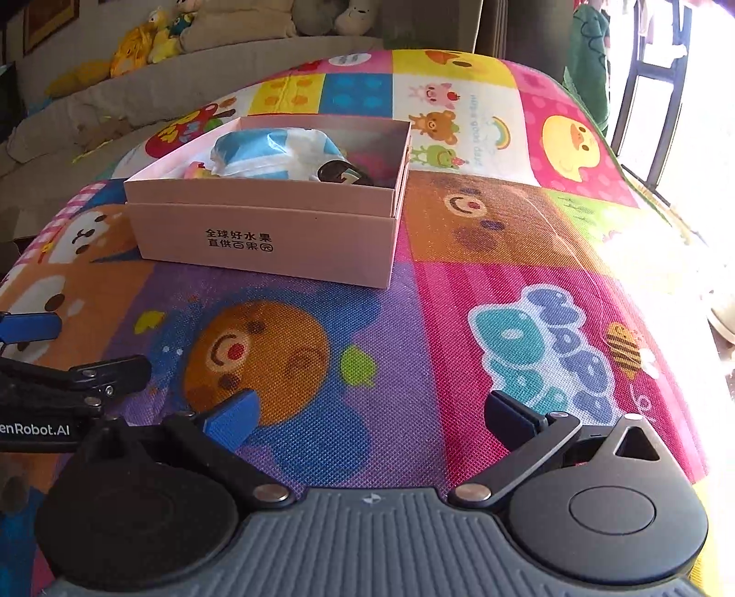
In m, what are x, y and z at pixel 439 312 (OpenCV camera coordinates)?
(0.041, 0.002, 0.205)

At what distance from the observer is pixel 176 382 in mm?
156

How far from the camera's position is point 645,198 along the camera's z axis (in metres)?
0.410

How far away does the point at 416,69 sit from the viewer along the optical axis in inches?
16.86

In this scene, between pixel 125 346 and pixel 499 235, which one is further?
pixel 499 235

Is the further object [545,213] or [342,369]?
[545,213]

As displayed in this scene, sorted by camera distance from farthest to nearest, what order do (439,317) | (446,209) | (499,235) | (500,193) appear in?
(500,193) > (446,209) > (499,235) > (439,317)

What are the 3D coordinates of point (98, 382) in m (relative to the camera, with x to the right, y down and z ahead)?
(-0.121, 0.032, 0.113)

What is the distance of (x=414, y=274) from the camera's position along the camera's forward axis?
0.233 meters

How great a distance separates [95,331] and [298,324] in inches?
5.71

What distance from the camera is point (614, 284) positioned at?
24.6 centimetres

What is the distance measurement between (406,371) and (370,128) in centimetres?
26.7

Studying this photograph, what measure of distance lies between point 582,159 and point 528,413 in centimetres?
50.7

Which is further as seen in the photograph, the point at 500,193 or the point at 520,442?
the point at 500,193

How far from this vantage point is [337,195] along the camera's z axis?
7.03 inches

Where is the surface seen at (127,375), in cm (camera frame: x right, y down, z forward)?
(-12.0, 3.2, 13.4)

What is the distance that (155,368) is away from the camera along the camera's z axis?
160 millimetres

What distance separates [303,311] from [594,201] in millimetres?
428

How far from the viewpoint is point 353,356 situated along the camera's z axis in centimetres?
17.7

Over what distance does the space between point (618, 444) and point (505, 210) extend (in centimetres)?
29.1

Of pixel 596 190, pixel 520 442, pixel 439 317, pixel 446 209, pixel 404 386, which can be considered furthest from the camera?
pixel 596 190

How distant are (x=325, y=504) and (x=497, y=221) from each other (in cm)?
29.7

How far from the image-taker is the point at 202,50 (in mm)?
873
